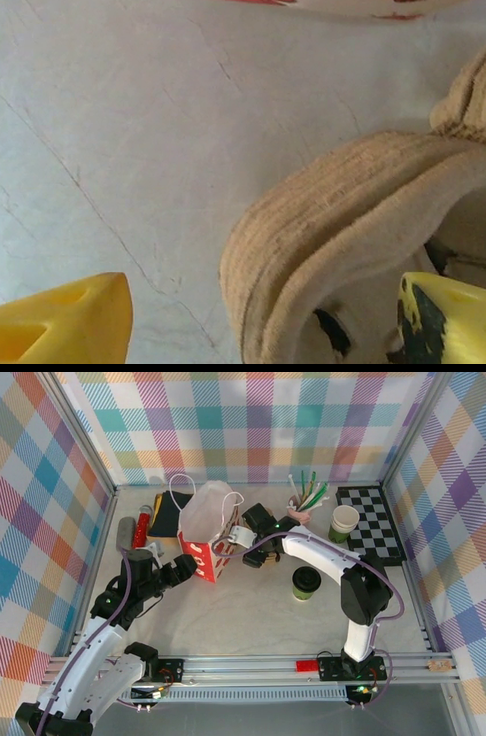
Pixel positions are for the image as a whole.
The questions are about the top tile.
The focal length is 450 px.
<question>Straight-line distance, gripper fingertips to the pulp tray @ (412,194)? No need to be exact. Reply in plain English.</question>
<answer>The straight-line distance between the gripper tips and the pulp tray @ (412,194) is 0.05 metres.</answer>
